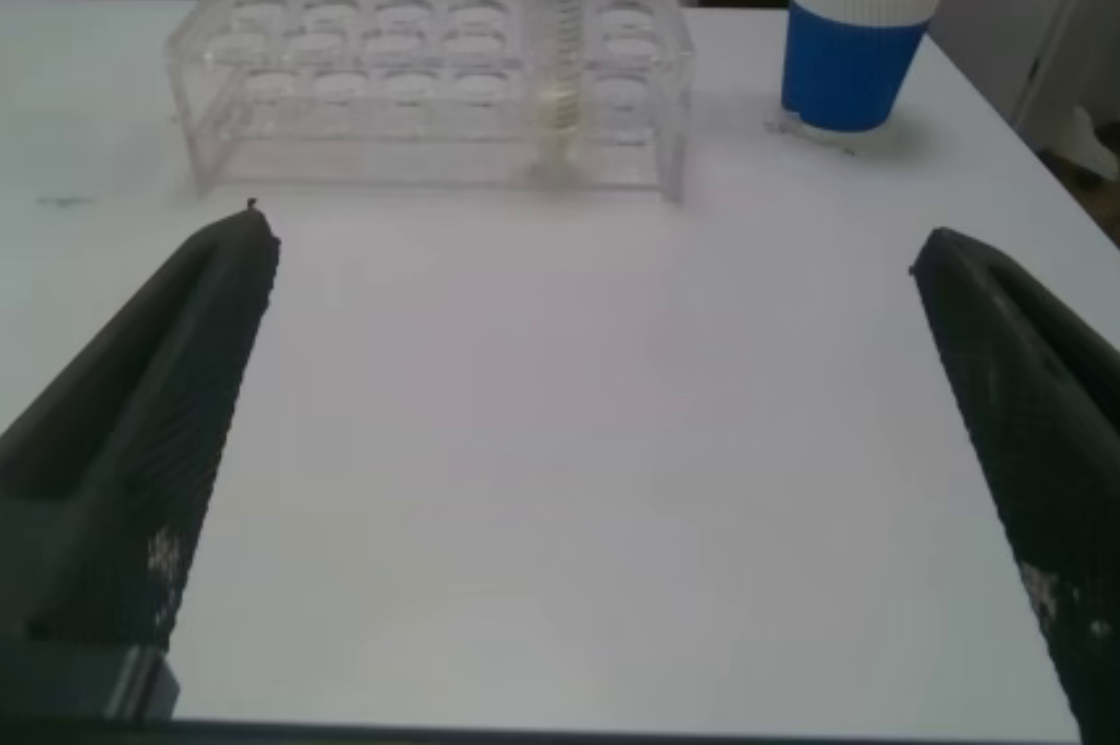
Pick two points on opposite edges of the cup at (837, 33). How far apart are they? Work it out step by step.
True span ≈ 6.5 cm
Edges: (787, 29), (922, 40)
Span in pixels = √((922 - 787)² + (40 - 29)²) = 135 px
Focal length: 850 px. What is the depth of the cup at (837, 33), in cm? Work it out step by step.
Distance from the camera = focal length · true span / span in pixels = 850 · 6.5 / 135 = 40.9 cm
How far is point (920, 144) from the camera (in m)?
0.457
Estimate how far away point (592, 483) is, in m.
0.284
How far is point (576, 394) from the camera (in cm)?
31.6
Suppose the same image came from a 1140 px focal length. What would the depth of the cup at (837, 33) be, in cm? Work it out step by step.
Distance from the camera = focal length · true span / span in pixels = 1140 · 6.5 / 135 = 54.9 cm
